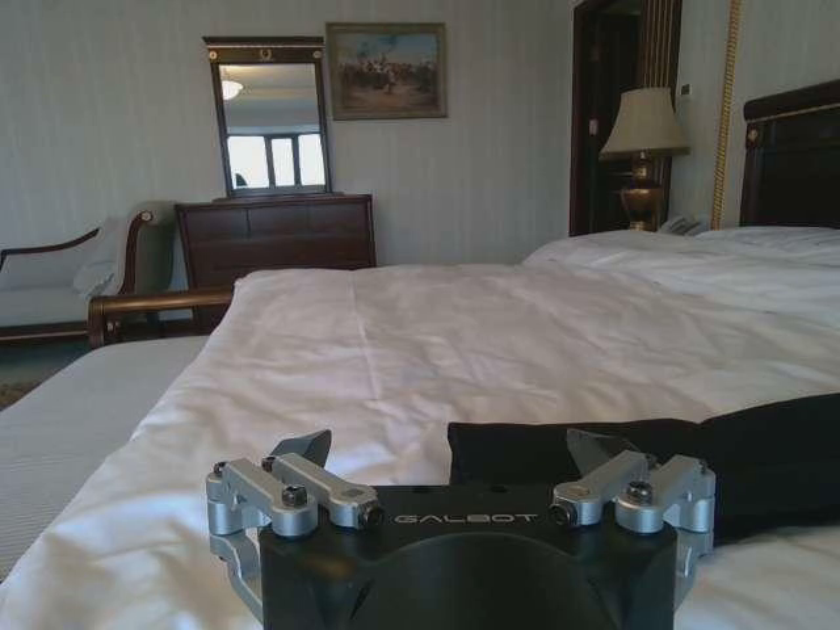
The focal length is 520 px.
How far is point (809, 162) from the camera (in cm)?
198.0
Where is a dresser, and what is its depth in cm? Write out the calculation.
Location: (231, 236)
Edges: (184, 247), (372, 226)
Size in pixels = sqrt((372 - 184)^2 + (247 - 226)^2) = 189 px
Physical size: about 112.4 cm
Depth = focal length * physical size / size in pixels = 520 * 112.4 / 189 = 309.2 cm
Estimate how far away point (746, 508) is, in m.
0.389
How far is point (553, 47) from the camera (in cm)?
371.3
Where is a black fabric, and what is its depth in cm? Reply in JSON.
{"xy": [792, 439], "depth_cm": 48.2}
